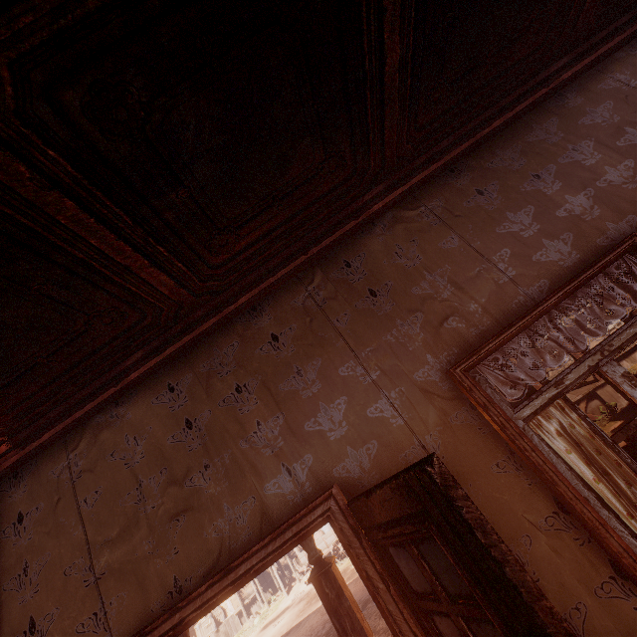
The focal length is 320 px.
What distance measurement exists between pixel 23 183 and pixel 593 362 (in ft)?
10.0

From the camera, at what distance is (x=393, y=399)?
2.11 meters

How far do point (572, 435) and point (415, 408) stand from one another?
85 centimetres

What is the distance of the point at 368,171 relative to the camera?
2.47 m

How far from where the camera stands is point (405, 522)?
140 centimetres

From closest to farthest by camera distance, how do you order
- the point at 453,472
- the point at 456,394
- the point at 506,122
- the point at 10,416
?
the point at 453,472
the point at 456,394
the point at 10,416
the point at 506,122

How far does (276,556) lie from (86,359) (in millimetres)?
1839

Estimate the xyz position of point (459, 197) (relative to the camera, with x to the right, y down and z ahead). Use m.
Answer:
(1.14, -0.98, 2.58)

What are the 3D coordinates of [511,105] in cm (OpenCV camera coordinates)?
(166, -184, 275)

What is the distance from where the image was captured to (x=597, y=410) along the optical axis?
35.2 feet

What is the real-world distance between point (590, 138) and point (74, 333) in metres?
4.08

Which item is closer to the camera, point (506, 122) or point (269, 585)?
point (506, 122)

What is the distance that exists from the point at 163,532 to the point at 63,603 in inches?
30.0

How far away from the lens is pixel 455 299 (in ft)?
7.47

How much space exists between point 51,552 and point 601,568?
333cm

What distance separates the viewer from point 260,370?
237cm

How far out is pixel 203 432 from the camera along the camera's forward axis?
7.48 feet

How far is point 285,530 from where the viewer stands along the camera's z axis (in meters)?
1.86

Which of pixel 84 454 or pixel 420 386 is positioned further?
pixel 84 454

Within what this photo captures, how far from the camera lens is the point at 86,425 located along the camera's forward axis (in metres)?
2.48

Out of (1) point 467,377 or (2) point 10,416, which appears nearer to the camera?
(1) point 467,377

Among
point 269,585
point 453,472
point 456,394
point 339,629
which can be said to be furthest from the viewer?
point 269,585

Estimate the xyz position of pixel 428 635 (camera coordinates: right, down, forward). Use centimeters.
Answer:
(54, 156, 157)
